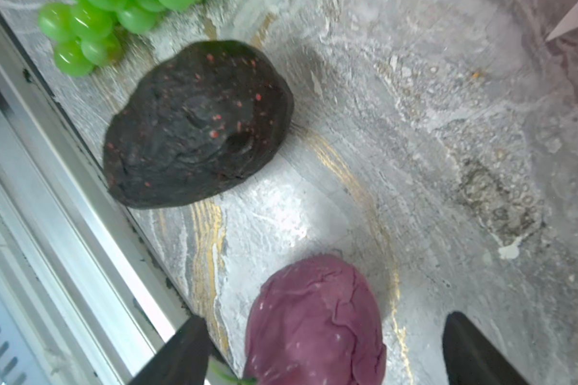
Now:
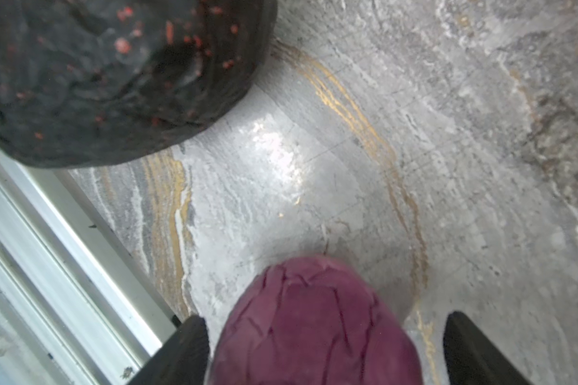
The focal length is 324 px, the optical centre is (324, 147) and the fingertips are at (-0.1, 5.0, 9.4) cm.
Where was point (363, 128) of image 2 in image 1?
[350, 181]
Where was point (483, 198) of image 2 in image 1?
[434, 230]
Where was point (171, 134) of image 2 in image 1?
[225, 184]
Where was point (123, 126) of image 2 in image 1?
[202, 178]
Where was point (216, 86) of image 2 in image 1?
[258, 154]
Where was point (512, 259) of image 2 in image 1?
[458, 274]
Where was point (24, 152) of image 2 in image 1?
[129, 195]
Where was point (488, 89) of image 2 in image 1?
[431, 155]
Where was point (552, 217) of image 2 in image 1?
[481, 242]
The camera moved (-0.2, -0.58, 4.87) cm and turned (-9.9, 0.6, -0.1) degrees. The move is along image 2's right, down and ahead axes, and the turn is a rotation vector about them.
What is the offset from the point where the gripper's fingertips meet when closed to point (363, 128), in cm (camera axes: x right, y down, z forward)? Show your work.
In image 1: (350, 181)
Lens distortion: small
Corrected for the turn = (350, 181) rotated by (9.9, -0.6, 0.1) degrees = (346, 125)
Disparity in x = 346 − 363 = -17 px
Pixels from centre = 346 − 324 = 22 px
Depth = (focal length × move right − pixels from centre × move ahead) ÷ disparity = (324 × (-0.2) − 22 × 4.87) ÷ (-17) = (-64.8 − 107.14) ÷ (-17) = -171.94 ÷ (-17) = 10.1 cm
Right of the camera = (x − centre x) × depth ÷ focal length = (363 − 324) × 10.1 ÷ 324 = 1.2 cm
Down from the camera = (y − centre y) × depth ÷ focal length = (128 − 147) × 10.1 ÷ 324 = -0.6 cm
From the fingertips = (right, down, depth) − fingertips = (1.2, -0.6, 10.1) − (-0.1, 5.0, 9.4) = (1.3, -5.6, 0.7) cm
Between the fingers? no
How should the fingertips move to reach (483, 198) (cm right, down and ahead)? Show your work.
In image 1: (434, 230)
Lens distortion: small
Corrected for the turn = (434, 230) rotated by (9.9, -0.6, 0.1) degrees = (427, 172)
Disparity in x = 427 − 483 = -56 px
Pixels from centre = 427 − 324 = 103 px
Depth = (focal length × move right − pixels from centre × move ahead) ÷ disparity = (324 × (-0.2) − 103 × 4.87) ÷ (-56) = (-64.8 − 501.61) ÷ (-56) = -566.41 ÷ (-56) = 10.1 cm
Right of the camera = (x − centre x) × depth ÷ focal length = (483 − 324) × 10.1 ÷ 324 = 5.0 cm
Down from the camera = (y − centre y) × depth ÷ focal length = (198 − 147) × 10.1 ÷ 324 = 1.6 cm
From the fingertips = (right, down, depth) − fingertips = (5.0, 1.6, 10.1) − (-0.1, 5.0, 9.4) = (5.1, -3.4, 0.7) cm
Between the fingers? no
